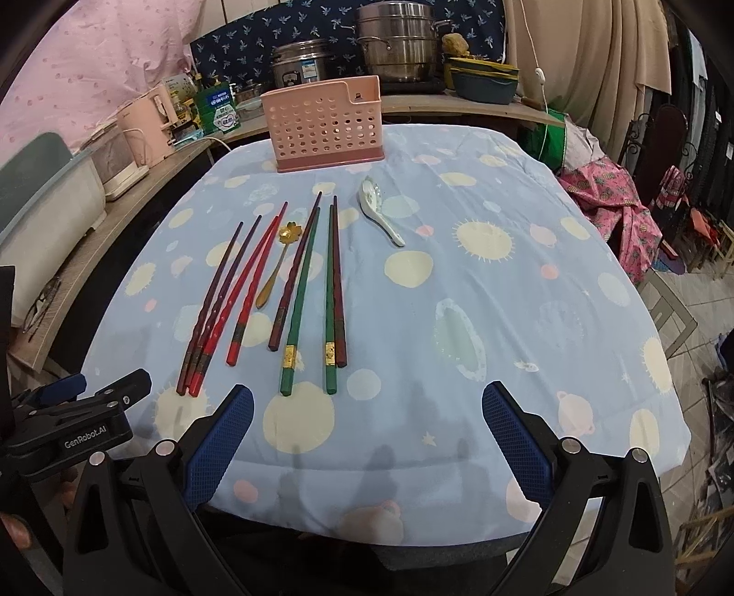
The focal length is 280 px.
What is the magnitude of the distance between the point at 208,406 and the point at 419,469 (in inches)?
6.45

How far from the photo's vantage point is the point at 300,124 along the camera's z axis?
36.7 cm

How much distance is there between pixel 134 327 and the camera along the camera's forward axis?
25.0cm

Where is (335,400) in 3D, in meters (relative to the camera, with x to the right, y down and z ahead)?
(-0.023, 0.064, 0.190)

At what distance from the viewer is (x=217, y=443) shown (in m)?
0.076

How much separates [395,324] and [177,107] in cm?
123.3

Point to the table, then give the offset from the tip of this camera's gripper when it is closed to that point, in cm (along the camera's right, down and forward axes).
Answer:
(505, 298), offset (11.8, -4.5, 10.1)

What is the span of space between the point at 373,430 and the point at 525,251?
23.3 cm

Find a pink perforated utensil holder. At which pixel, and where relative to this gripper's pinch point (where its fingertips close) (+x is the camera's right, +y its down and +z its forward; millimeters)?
(324, 124), offset (-72, -324, 245)

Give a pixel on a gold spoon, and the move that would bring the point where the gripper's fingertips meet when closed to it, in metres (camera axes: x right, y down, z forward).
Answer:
(275, 266), offset (-0.097, -0.080, 0.152)

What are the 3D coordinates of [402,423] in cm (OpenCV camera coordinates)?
(2.2, 7.6, 17.6)

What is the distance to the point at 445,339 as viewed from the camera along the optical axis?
0.212 metres

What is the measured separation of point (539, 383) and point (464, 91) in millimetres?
906

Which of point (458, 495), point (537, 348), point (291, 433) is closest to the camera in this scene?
point (458, 495)

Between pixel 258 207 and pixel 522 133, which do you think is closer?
pixel 258 207

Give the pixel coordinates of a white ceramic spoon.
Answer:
(370,200)

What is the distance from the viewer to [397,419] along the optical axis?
178 millimetres

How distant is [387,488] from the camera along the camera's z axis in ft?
0.493

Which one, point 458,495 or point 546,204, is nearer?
point 458,495

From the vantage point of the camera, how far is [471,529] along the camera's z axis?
0.127 metres

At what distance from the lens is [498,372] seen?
0.191m
